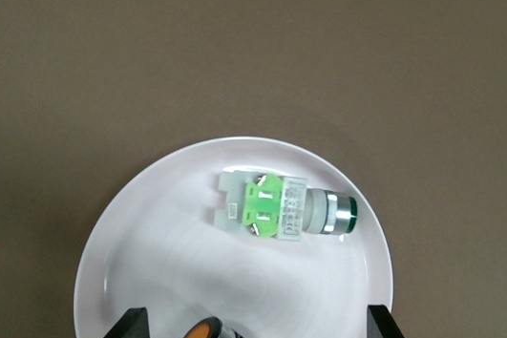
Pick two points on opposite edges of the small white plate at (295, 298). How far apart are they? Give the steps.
Real size: about 18.2 cm
Edges: (78, 271), (390, 271)
Size in pixels = 390 - 78 = 312 px
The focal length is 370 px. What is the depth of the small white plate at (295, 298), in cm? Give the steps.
Distance = focal length * real size / size in pixels = 370 * 18.2 / 312 = 21.6 cm
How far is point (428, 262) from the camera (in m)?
0.26
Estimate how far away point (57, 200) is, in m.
0.21
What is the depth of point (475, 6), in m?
0.27
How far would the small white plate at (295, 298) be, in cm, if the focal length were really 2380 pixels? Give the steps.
Distance = focal length * real size / size in pixels = 2380 * 18.2 / 312 = 138.8 cm
